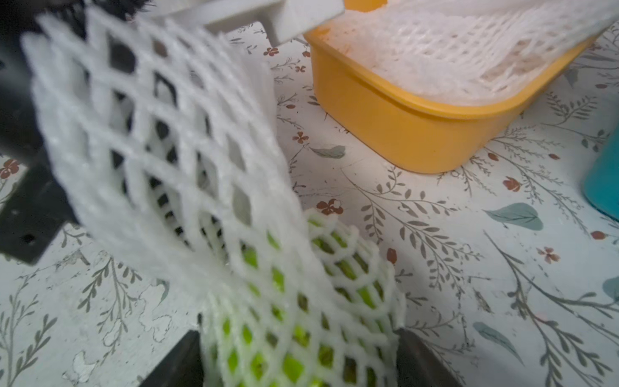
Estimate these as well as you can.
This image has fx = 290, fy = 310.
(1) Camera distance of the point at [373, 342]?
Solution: About 8.5 centimetres
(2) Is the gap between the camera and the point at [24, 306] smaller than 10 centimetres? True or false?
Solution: False
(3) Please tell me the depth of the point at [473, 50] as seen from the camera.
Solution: About 18.4 centimetres
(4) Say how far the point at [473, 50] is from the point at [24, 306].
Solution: About 31.0 centimetres
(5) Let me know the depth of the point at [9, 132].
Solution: About 8.1 centimetres
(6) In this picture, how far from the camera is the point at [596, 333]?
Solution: About 15.4 centimetres
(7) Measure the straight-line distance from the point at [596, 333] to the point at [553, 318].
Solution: About 2.0 centimetres
